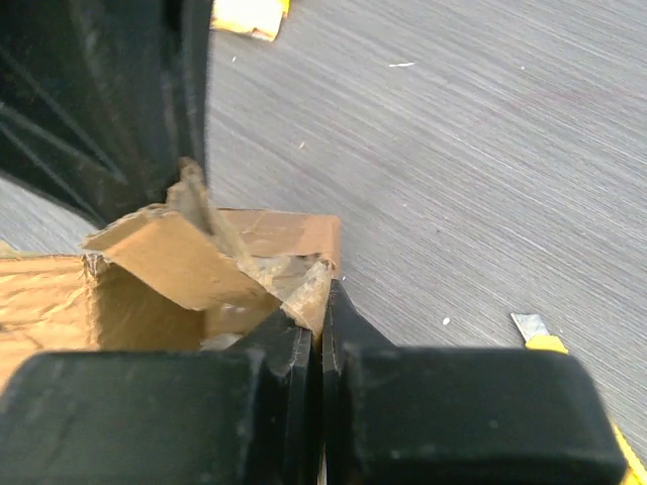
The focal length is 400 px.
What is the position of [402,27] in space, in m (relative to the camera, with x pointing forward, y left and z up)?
(0.387, -0.077, 0.211)

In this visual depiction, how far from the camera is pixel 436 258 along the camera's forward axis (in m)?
0.302

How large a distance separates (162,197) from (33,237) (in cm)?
29.2

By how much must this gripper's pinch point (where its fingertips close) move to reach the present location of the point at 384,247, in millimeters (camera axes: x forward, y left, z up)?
(156, -49, 14)

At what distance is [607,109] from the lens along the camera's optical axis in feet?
1.136

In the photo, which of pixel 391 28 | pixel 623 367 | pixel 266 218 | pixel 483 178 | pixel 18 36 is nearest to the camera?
pixel 18 36

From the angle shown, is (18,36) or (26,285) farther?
(26,285)

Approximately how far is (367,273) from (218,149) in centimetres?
16.7

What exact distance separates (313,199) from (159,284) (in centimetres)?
21.6

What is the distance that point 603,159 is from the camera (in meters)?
0.328

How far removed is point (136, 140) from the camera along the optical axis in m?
0.086

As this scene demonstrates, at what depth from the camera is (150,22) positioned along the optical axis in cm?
7.3

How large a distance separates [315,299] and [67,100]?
2.93 inches

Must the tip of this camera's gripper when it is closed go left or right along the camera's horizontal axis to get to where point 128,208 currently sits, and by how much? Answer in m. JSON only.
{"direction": "left", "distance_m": 0.050}

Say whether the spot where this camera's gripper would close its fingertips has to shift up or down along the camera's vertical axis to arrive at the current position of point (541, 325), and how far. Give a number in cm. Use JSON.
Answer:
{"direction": "down", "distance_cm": 4.0}

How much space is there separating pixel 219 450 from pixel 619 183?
15.24 inches

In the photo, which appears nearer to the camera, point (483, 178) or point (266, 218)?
point (266, 218)

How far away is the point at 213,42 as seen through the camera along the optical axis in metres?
0.386

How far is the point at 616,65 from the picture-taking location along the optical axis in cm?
36.4

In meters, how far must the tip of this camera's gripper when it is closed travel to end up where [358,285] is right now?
0.149

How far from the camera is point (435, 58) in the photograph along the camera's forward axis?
0.372m

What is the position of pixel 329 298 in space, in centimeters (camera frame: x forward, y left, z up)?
(11.8, -0.1, -1.7)

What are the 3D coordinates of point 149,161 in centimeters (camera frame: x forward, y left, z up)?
(9.1, 4.1, 1.9)

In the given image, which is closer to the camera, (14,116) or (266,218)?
(14,116)

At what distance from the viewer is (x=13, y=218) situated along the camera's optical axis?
1.062ft

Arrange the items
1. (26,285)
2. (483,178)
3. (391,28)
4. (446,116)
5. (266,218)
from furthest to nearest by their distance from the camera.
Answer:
(391,28) > (446,116) > (483,178) > (266,218) > (26,285)

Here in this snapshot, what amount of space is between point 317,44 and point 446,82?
0.128m
